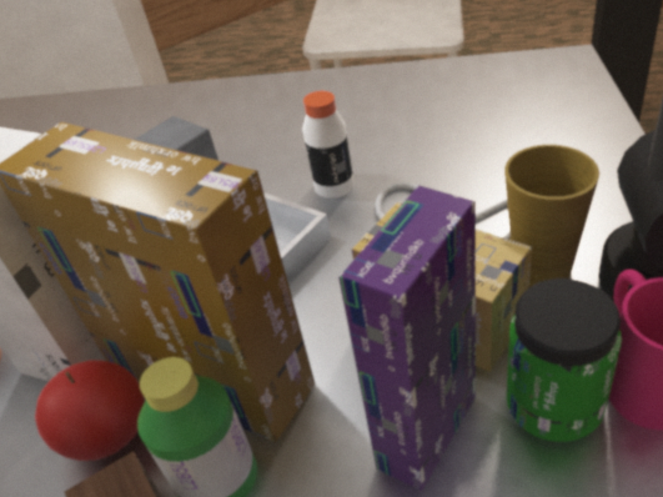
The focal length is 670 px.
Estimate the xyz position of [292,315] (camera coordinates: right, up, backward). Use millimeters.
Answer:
(-26, -46, -473)

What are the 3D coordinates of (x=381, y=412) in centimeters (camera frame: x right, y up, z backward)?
(3.1, -10.1, -40.9)

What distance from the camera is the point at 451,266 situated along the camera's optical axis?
370mm

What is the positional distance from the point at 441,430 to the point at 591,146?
0.415m

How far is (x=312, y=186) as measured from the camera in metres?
0.729

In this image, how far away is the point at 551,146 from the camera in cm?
53.8

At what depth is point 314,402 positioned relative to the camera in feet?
1.701

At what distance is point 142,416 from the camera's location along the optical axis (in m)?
0.423

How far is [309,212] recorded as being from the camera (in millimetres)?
648

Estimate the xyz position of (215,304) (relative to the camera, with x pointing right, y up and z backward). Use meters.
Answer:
(-0.067, -0.033, -0.405)

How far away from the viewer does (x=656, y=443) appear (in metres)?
0.444

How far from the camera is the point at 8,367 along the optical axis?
59.6 cm

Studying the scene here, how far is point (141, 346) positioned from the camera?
1.646ft
